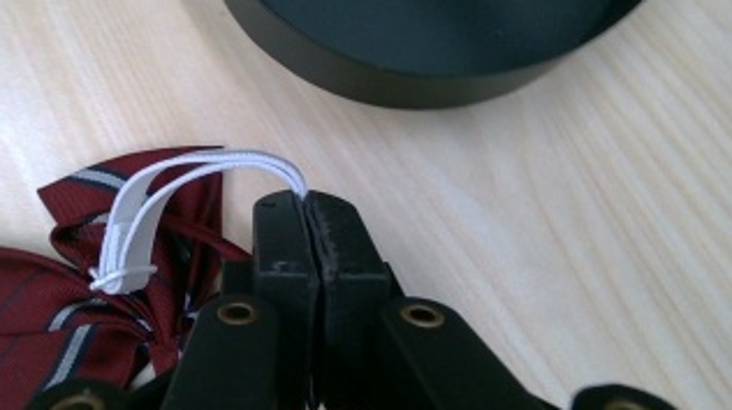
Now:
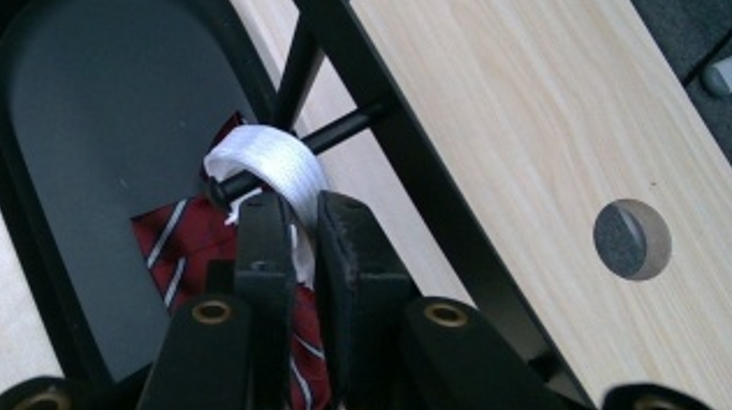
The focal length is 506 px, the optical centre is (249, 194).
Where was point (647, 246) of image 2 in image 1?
out of view
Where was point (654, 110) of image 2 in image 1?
out of view
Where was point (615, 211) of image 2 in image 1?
out of view
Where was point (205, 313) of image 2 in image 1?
on the gripper
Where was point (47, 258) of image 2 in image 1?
out of view
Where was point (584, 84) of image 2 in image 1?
out of view
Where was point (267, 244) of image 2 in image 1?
on the gripper
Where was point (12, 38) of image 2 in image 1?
out of view
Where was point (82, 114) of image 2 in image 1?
out of view
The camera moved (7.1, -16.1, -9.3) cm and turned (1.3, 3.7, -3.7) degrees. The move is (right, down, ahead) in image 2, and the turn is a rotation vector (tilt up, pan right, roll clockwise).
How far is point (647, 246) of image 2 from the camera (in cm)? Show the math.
Match in image 1: out of view, so can't triangulate
Depth by eye ≈ 30.5 cm
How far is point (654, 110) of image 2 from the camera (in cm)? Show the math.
Match in image 1: out of view, so can't triangulate
Depth by eye ≈ 31.3 cm
